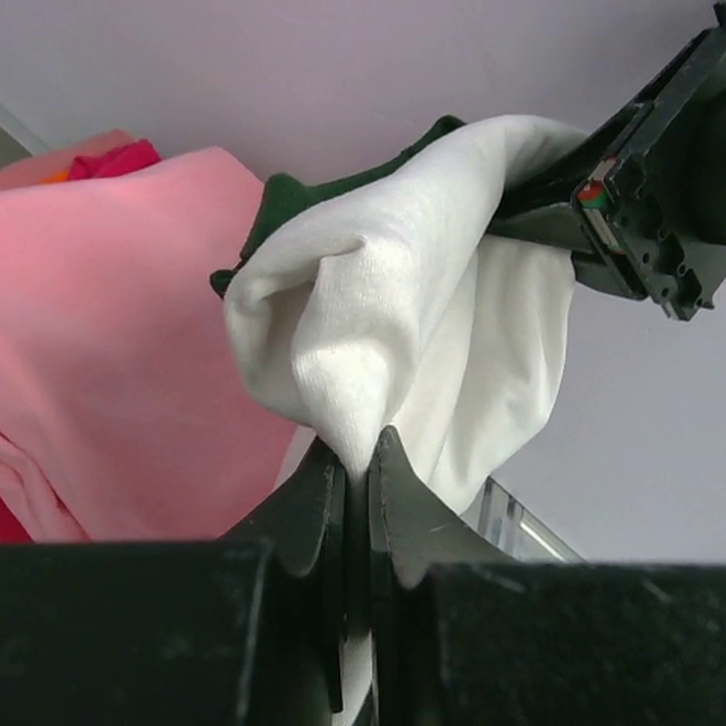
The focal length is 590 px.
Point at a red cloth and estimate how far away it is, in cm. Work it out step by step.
Pixel: (132, 158)
Edges: (68, 173), (156, 151)
Size in pixels = √((156 - 68)² + (173 - 151)²) = 91 px
Physical size ≈ 5.0 cm
Depth = focal length · physical size / size in pixels = 590 · 5.0 / 91 = 32.4 cm
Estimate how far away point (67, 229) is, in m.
0.245
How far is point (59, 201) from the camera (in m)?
0.250
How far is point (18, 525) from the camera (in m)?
0.216
